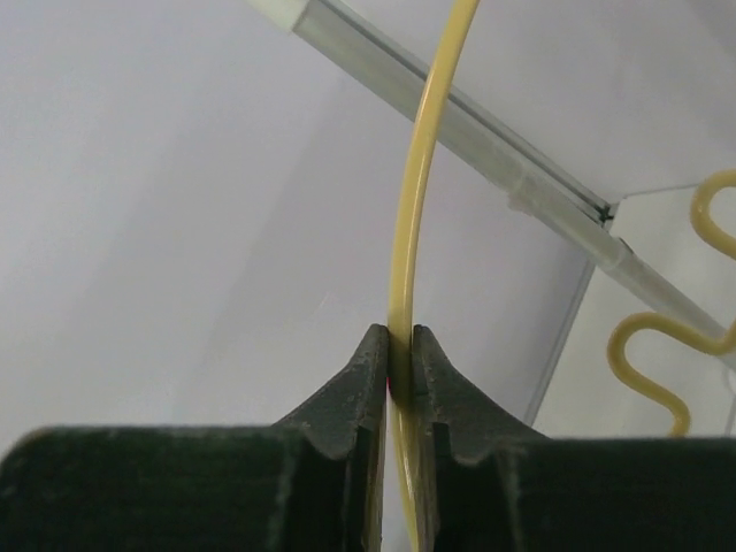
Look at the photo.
What depth does the camera see the spot at pixel (213, 236) at? Report lengths in centimeters.
Answer: Seen from the camera, the spot at pixel (213, 236) lies at a depth of 60.4 centimetres.
What's the depth of the spot at pixel (350, 38) in this frame? Report lengths in centimeters.
Answer: Looking through the camera, the spot at pixel (350, 38) is about 25.5 centimetres away.
What depth does the camera see the spot at pixel (74, 398) at? Report lengths in centimeters.
Answer: The spot at pixel (74, 398) appears at a camera distance of 56.0 centimetres.
i need the depth for the spot at pixel (375, 332)
Report lengths in centimeters.
Answer: The estimated depth of the spot at pixel (375, 332) from the camera is 13.4 centimetres.
Identify whichever of the spot at pixel (327, 273) and the spot at pixel (113, 154) lies farther from the camera.
Answer: Of the spot at pixel (327, 273) and the spot at pixel (113, 154), the one farther from the camera is the spot at pixel (327, 273).
In this picture, how far from the camera is the spot at pixel (323, 251)? Report lengths in centimeters.
Answer: The distance from the camera to the spot at pixel (323, 251) is 65.2 centimetres.
